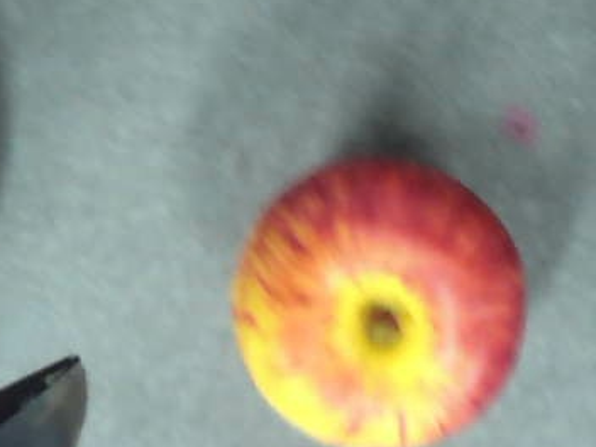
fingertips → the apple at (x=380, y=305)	3.8 cm
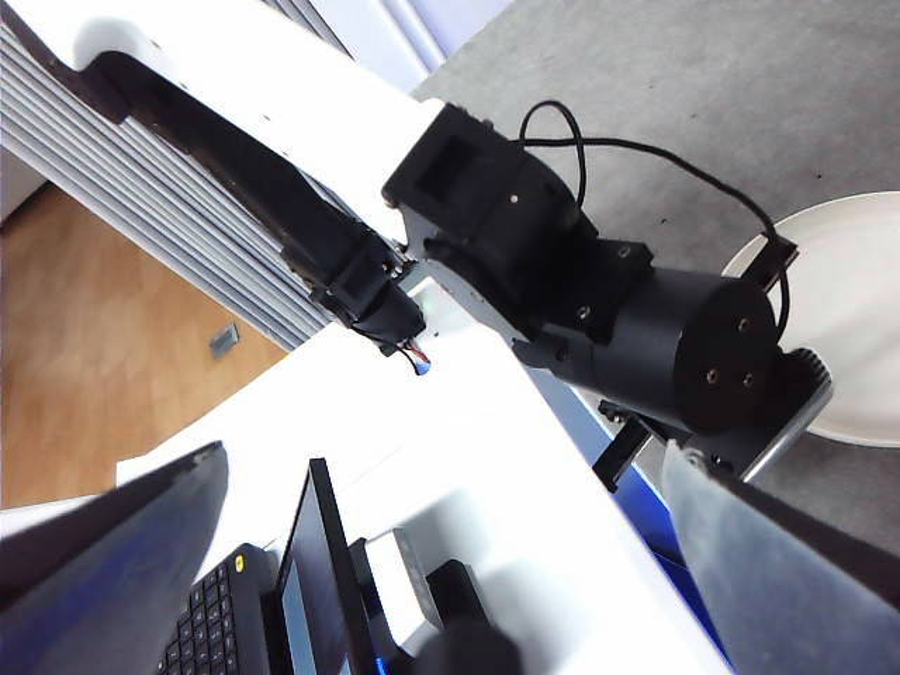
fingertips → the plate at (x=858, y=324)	40.0 cm
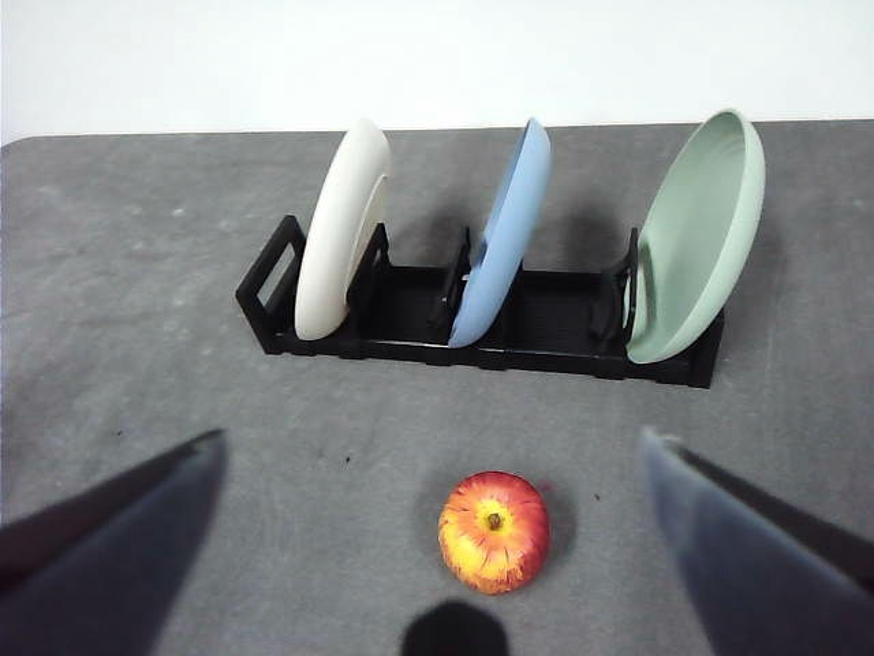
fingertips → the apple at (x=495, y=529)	26.4 cm
